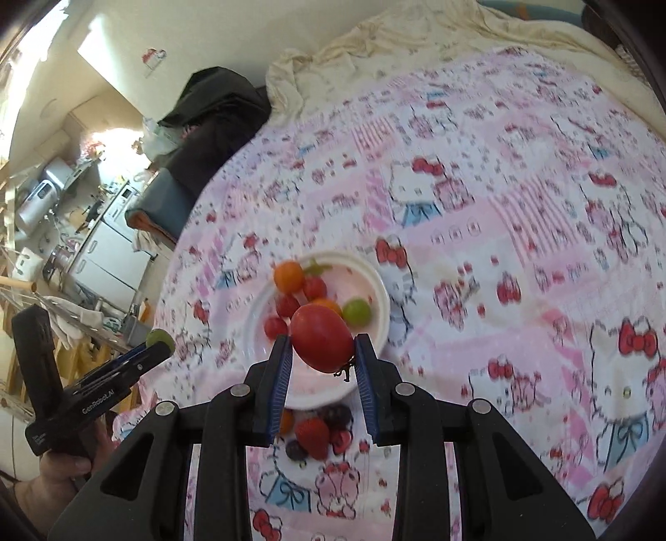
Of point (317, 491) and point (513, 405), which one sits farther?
point (317, 491)

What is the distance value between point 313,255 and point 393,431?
0.292 meters

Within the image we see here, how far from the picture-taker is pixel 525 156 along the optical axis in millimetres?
238

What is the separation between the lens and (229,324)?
15.00 inches

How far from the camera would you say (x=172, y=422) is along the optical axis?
0.193 feet

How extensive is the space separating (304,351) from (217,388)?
0.856ft

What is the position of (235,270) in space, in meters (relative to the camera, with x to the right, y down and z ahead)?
(-0.146, -0.010, 0.411)

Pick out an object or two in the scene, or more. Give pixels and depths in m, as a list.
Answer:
- strawberry (312, 433): 0.213 m
- red fruit (321, 342): 0.120 m

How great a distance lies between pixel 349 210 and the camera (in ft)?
1.221

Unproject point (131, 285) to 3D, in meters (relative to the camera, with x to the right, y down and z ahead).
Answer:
(-1.963, 0.092, 2.096)

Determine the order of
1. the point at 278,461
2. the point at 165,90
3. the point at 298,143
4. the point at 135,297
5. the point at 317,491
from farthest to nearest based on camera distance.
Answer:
the point at 135,297, the point at 165,90, the point at 298,143, the point at 278,461, the point at 317,491

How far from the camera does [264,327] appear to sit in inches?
12.63

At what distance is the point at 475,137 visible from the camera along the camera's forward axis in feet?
1.006

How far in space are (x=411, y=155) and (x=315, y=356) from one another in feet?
1.180

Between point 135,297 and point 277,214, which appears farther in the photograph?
point 135,297

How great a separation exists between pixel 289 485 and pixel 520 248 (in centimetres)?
33.4

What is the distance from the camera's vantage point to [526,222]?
205 mm

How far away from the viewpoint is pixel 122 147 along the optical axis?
209.4 cm
